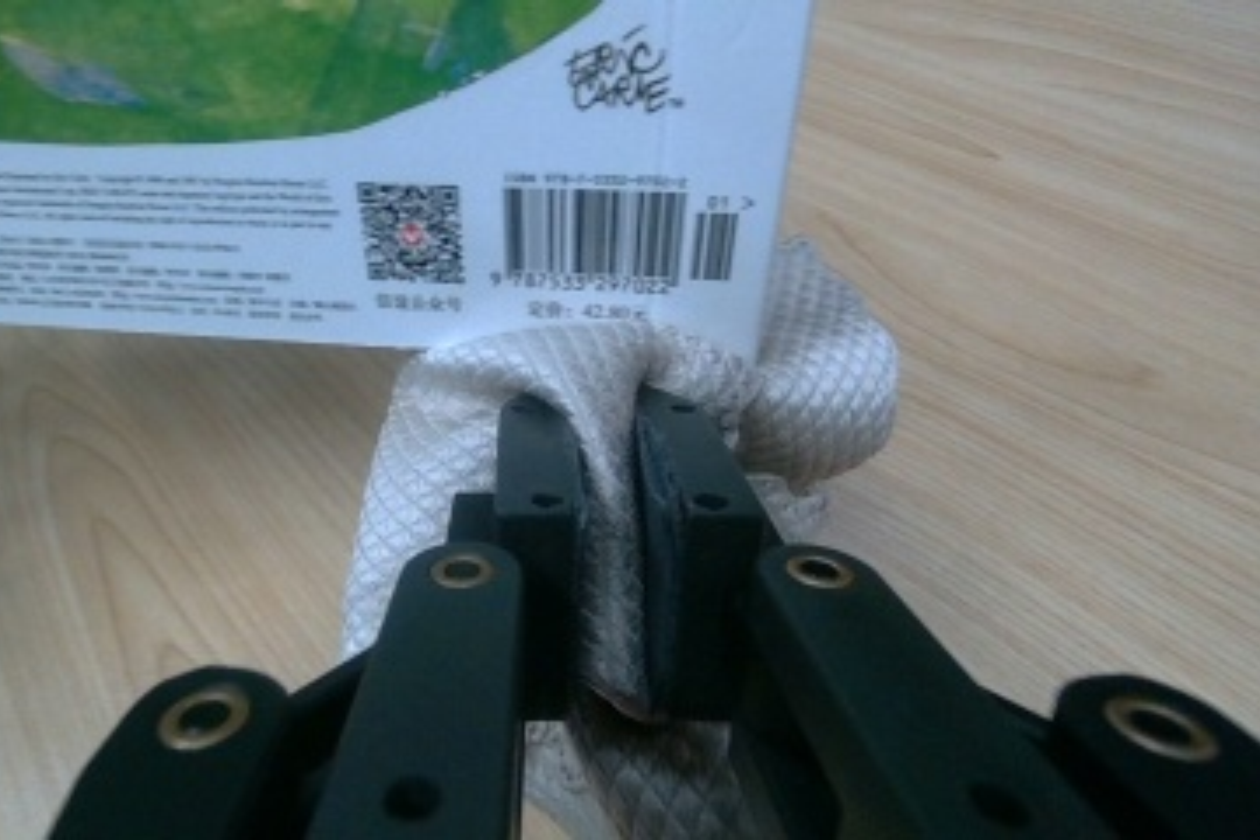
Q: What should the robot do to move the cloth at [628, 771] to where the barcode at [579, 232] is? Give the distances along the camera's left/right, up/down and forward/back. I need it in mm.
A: Left by 4 millimetres / up by 64 millimetres / forward by 17 millimetres
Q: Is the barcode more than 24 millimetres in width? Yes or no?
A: No
